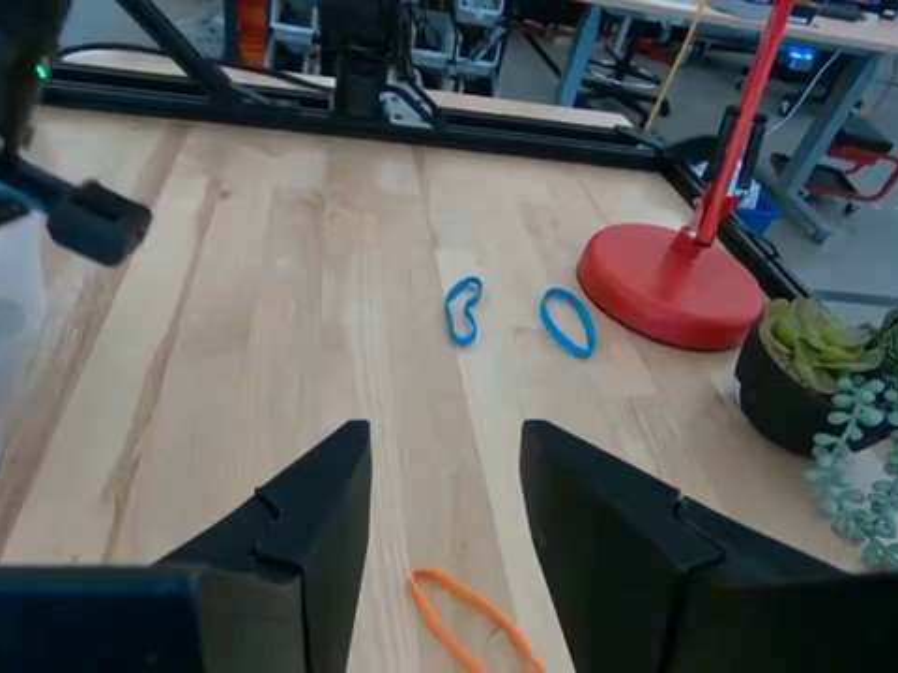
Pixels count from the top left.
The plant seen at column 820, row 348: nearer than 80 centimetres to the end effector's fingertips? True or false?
true
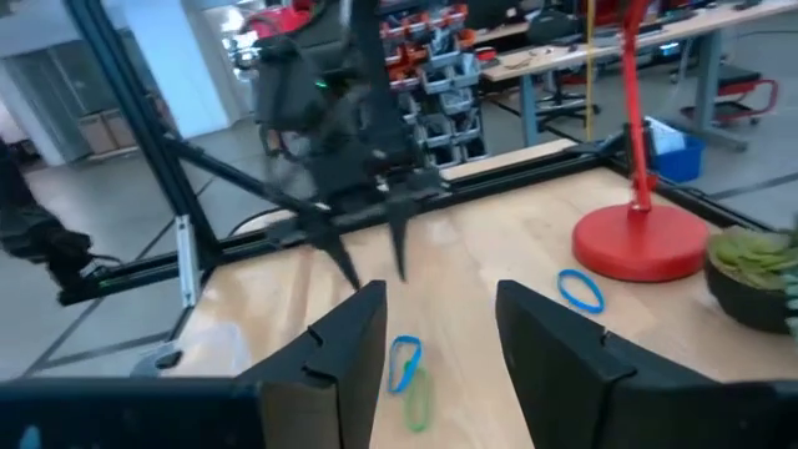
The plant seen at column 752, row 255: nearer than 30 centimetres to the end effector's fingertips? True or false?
false
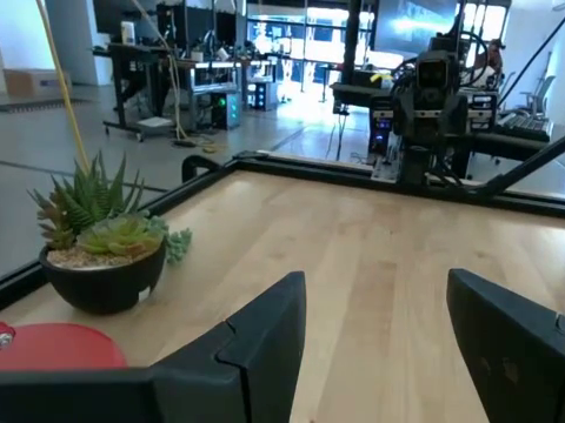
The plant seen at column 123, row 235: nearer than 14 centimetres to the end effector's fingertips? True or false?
false
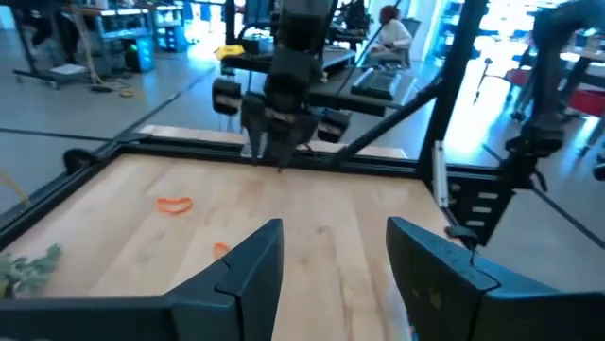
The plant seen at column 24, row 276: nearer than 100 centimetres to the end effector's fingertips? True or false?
true
